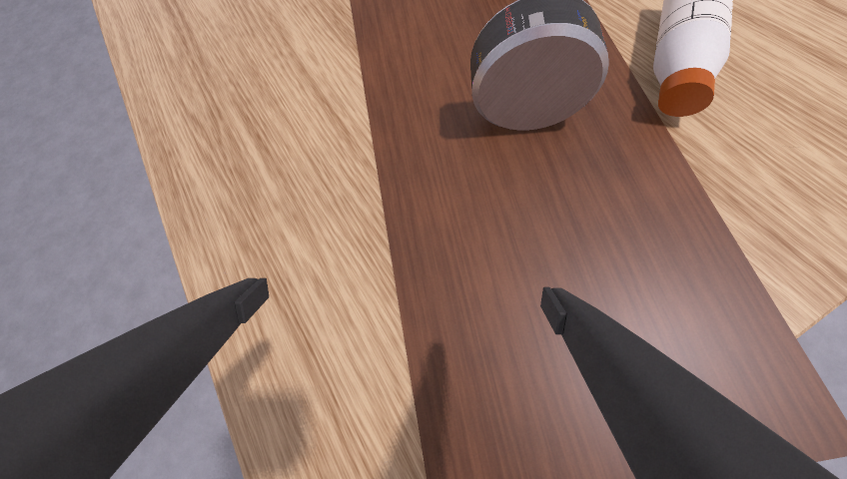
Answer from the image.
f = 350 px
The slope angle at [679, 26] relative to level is 43 deg.
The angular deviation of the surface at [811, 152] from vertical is 90 deg.
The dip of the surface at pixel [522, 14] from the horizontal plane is 17 deg.
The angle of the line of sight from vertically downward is 24 deg.
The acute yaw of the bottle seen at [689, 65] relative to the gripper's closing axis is 73 deg.
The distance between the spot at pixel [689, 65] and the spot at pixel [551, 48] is 0.105m.
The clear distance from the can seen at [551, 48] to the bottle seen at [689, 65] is 0.044m.
